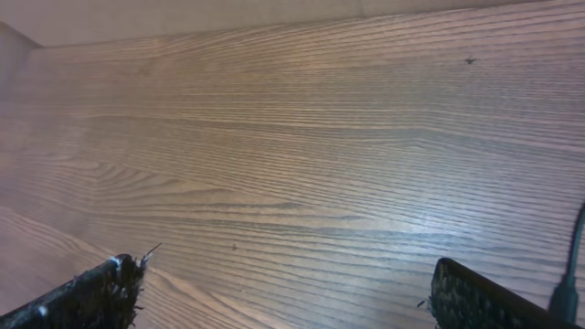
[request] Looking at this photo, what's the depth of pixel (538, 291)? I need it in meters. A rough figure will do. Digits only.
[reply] 0.23
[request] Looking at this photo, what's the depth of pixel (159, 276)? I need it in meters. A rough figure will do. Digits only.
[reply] 0.37
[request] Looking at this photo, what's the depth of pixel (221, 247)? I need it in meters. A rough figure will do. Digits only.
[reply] 0.35
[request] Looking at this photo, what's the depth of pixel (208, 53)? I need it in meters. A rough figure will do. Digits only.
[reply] 0.48
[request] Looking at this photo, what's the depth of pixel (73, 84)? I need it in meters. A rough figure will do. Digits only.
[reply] 0.62
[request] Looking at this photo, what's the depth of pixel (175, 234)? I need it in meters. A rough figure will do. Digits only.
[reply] 0.39
